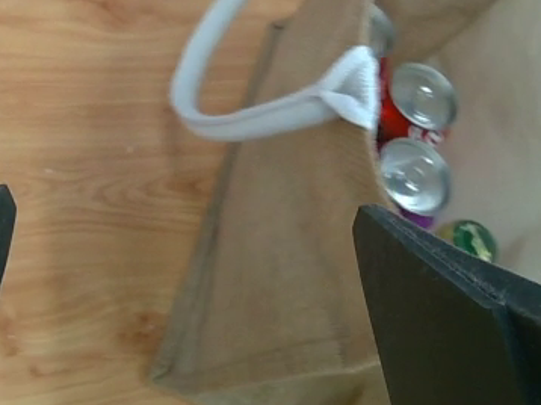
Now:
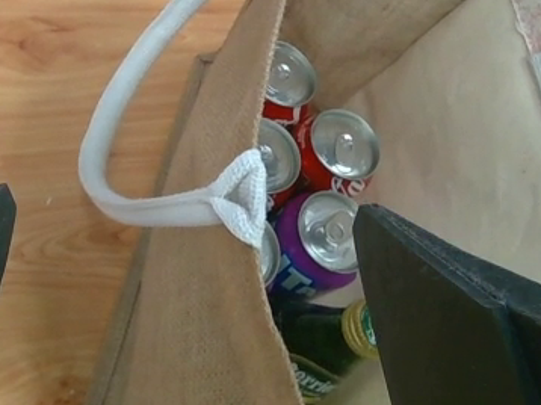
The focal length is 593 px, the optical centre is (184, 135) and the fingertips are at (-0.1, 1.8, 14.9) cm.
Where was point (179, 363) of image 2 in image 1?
[268, 281]
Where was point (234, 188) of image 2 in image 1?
[344, 81]
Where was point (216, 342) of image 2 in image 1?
[308, 256]
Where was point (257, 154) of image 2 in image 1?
[366, 51]
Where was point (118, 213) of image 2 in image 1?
[212, 130]
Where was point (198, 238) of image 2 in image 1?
[292, 154]
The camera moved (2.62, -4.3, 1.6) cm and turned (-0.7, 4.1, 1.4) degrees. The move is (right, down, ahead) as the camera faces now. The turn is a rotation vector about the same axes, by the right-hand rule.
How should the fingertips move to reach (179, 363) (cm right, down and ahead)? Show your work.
Same point in image 1: (268, 281)
Lens distortion: small
With the camera's turn undone = (268, 281) rotated by (0.7, -4.1, -1.4) degrees = (228, 271)
Parallax in y = 271 − 363 = -92 px
Pixels from centre = 271 − 135 = 136 px
Depth = (focal length × move down − pixels from centre × move ahead) ÷ parallax = (593 × (-4.3) − 136 × 1.6) ÷ (-92) = (-2549.9 − 217.6) ÷ (-92) = -2767.5 ÷ (-92) = 30.1 cm
Right of the camera = (x − centre x) × depth ÷ focal length = (179 − 184) × 30.1 ÷ 593 = -0.3 cm
Down from the camera = (y − centre y) × depth ÷ focal length = (363 − 135) × 30.1 ÷ 593 = 11.6 cm
From the fingertips = (right, down, depth) − fingertips = (-0.3, 11.6, 30.1) − (-0.1, 1.8, 14.9) = (-0.2, 9.8, 15.2) cm
Would the fingertips close on that exact spot? no
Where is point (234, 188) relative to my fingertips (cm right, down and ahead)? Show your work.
Same point in image 1: (344, 81)
Lens distortion: small
With the camera's turn undone = (344, 81) rotated by (0.7, -4.1, -1.4) degrees = (298, 71)
Parallax in y = 71 − 188 = -117 px
Pixels from centre = 71 − 135 = -64 px
Depth = (focal length × move down − pixels from centre × move ahead) ÷ parallax = (593 × (-4.3) − (-64) × 1.6) ÷ (-117) = (-2549.9 − (-102.4)) ÷ (-117) = -2447.5 ÷ (-117) = 20.9 cm
Right of the camera = (x − centre x) × depth ÷ focal length = (234 − 184) × 20.9 ÷ 593 = 1.8 cm
Down from the camera = (y − centre y) × depth ÷ focal length = (188 − 135) × 20.9 ÷ 593 = 1.9 cm
From the fingertips = (right, down, depth) − fingertips = (1.8, 1.9, 20.9) − (-0.1, 1.8, 14.9) = (1.9, 0.1, 6.0) cm
Would the fingertips close on that exact spot? no
